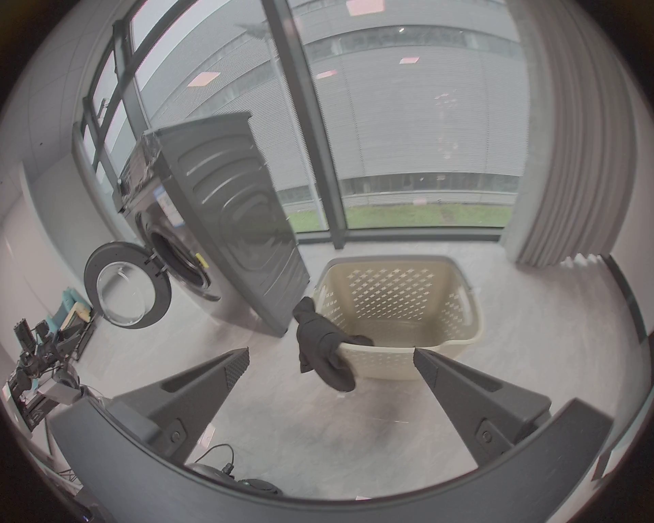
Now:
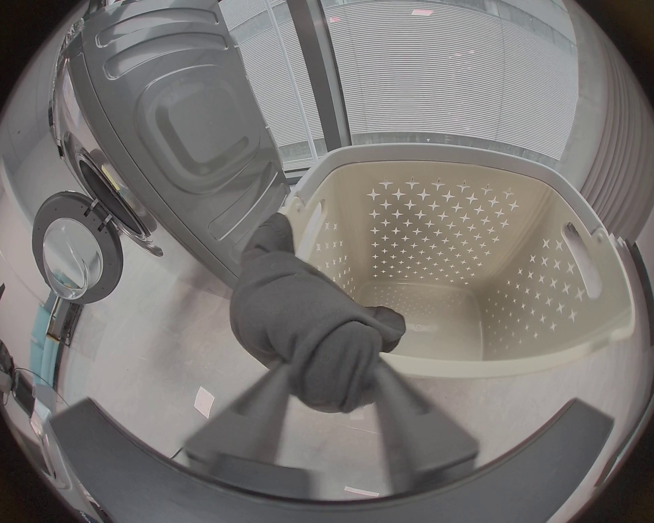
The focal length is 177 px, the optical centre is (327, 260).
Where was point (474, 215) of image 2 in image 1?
[408, 282]
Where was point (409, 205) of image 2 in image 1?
[370, 280]
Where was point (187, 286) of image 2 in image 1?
[221, 321]
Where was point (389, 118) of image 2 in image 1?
[373, 195]
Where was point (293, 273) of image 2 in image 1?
[316, 319]
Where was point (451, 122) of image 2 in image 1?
[420, 194]
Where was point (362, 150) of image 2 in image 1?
[343, 258]
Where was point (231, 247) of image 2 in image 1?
[269, 299]
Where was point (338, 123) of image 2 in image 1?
[335, 204]
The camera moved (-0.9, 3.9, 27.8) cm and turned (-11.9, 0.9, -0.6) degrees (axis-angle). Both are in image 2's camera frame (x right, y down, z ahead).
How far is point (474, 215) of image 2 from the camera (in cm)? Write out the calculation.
Same point in image 1: (408, 282)
Lens distortion: too large to triangulate
Depth ~ 24.1 cm
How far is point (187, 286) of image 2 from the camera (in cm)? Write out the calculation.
Same point in image 1: (221, 321)
Lens distortion: too large to triangulate
Depth ~ 64.5 cm
